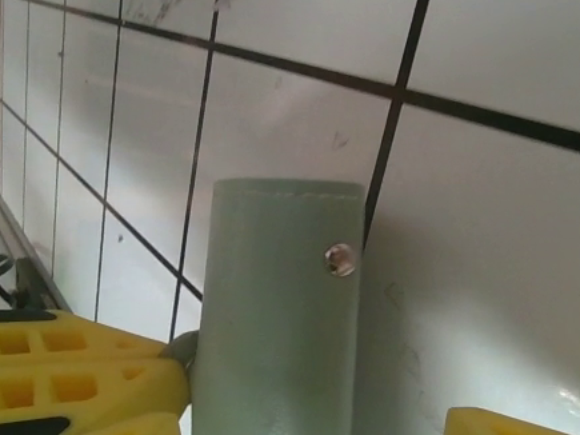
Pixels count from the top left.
Query: How far away does the holder @ (275, 371) sit from the point where this was shot? A rough figure will do.
Result: around 4 in
Query: Who's closer to the camera, point (419, 46) or point (96, 4)?
Result: point (419, 46)
Query: Less than 3 in from the camera: is that where point (456, 90) is?
Result: no
